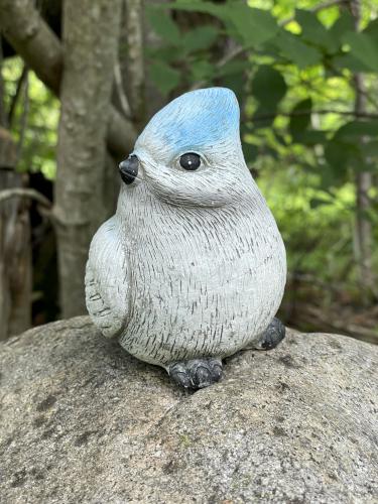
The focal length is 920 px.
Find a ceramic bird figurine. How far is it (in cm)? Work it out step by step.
Pixel: (189, 247)
Edges: (184, 386), (197, 90)
Apparent size = sqrt((197 - 184)^2 + (386 - 90)^2) = 296 px
Actual size ≈ 22.0 cm
Distance = focal length * actual size / apparent size = 920 * 22.0 / 296 = 68.4 cm
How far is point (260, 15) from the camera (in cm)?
76.3
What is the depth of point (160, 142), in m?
0.666
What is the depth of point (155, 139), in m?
0.668
